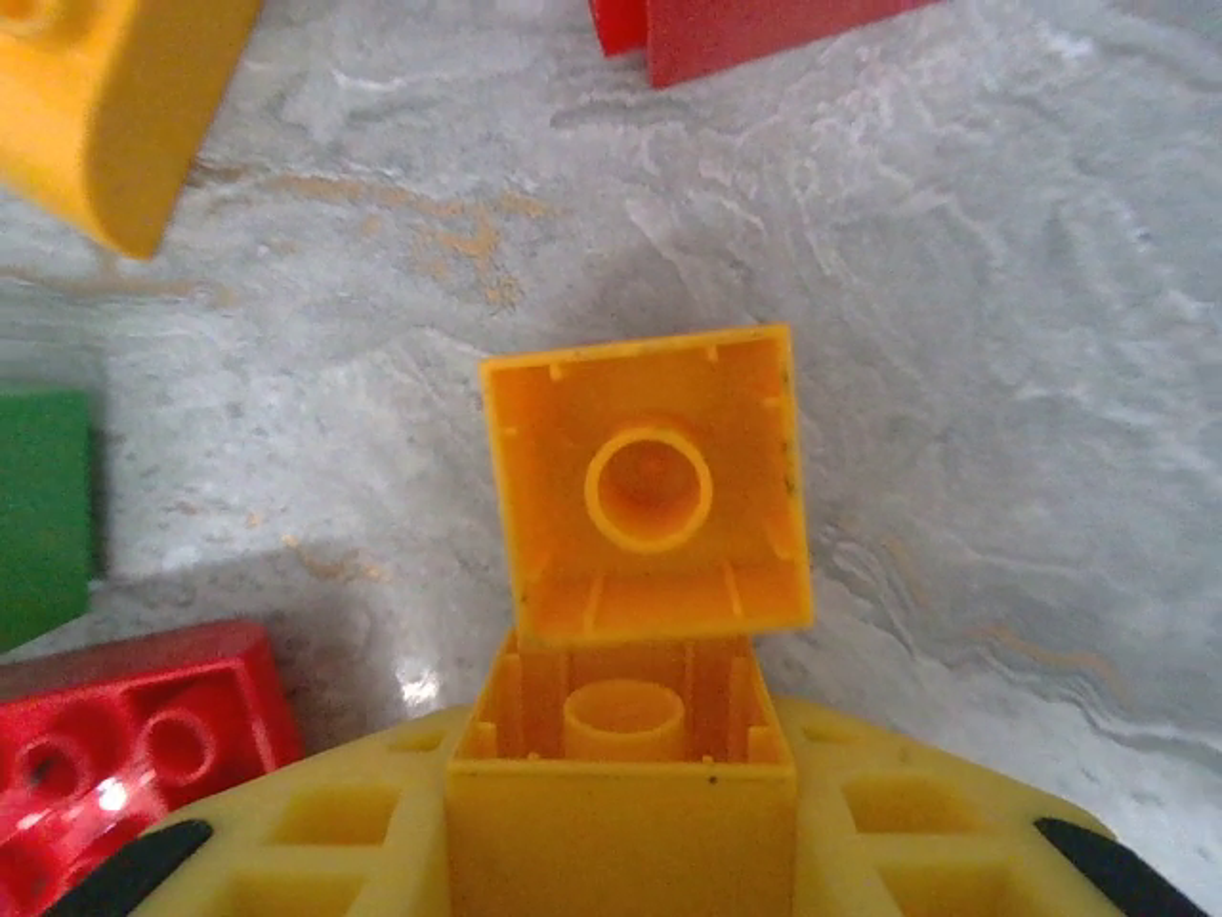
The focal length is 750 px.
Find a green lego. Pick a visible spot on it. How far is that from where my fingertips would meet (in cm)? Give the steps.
Where the fingertips would meet: at (622, 741), depth ≈ 9.3 cm
Green lego: at (44, 421), depth ≈ 9.3 cm
Ahead = object depth - fingertip depth = 9.3 - 9.3 = 0.0 cm
Right of the fingertips ≈ -7.3 cm
Down from the fingertips ≈ -4.0 cm
Straight-line distance = √(ahead² + right² + down²) = √(0.0² + (-7.3)² + (-4.0)²) = 8.3 cm
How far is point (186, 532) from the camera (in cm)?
10.5
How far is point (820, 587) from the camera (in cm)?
10.1
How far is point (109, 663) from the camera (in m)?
0.097
